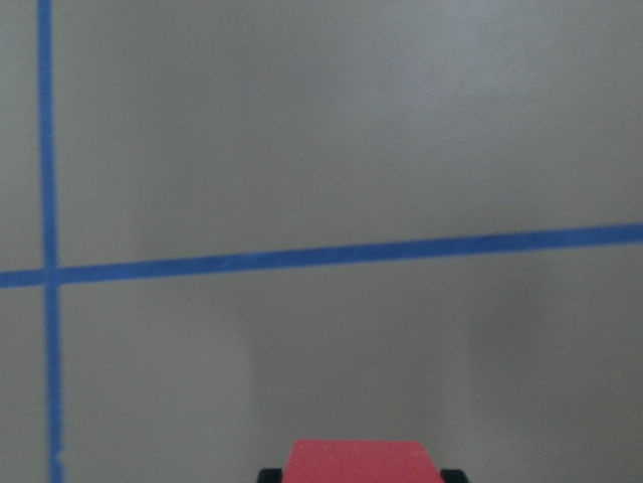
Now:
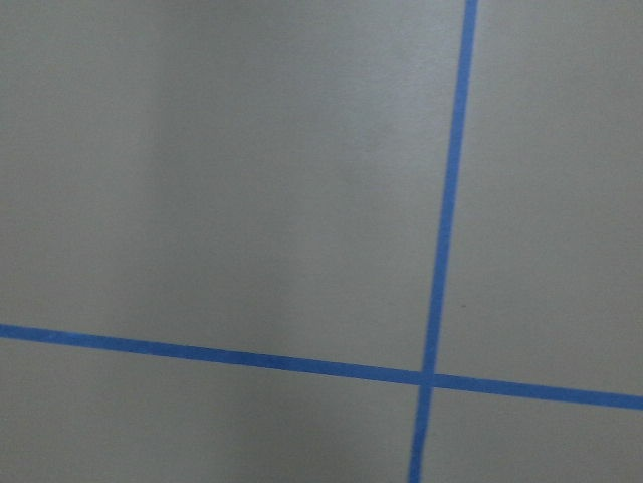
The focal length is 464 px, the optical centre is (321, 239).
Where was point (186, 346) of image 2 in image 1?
[407, 240]
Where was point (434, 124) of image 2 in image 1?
out of view
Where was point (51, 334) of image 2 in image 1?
[222, 258]
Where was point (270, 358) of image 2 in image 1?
[533, 234]
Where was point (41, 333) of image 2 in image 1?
[209, 259]
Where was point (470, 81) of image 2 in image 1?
out of view
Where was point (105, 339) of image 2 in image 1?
[295, 251]
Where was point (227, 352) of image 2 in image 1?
[467, 237]
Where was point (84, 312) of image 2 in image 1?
[260, 221]
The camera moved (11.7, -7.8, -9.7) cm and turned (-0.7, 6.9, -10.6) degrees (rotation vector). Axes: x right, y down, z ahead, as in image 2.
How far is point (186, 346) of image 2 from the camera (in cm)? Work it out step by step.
Same point in image 1: (407, 240)
Lens distortion: small
With the camera's turn undone = (407, 240) rotated by (0.7, -6.9, 10.6) degrees = (349, 245)
Disparity in x = 349 - 186 = 163 px
Pixels from centre = 349 - 321 = 28 px
Depth = (focal length * move right - pixels from centre * move ahead) / disparity = (464 * 11.7 - 28 * (-9.7)) / 163 = (5428.8 - (-271.6)) / 163 = 5700.4 / 163 = 35.0 cm
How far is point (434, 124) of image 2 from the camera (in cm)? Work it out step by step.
Same point in image 1: out of view, so can't triangulate
Estimated depth ≈ 36.5 cm
